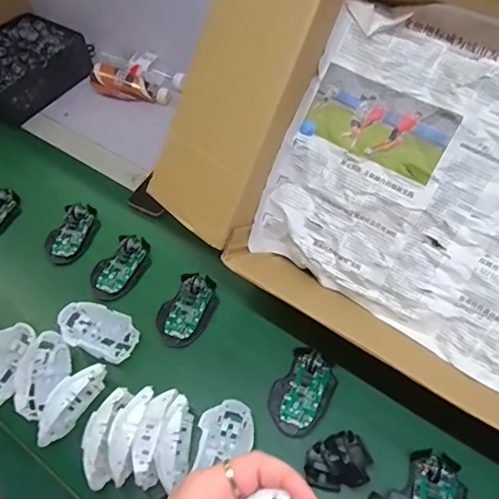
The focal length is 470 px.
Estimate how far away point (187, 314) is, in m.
0.69
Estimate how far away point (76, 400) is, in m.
0.60
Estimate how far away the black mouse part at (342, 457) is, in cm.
56.7
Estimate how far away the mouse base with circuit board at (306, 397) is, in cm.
62.1
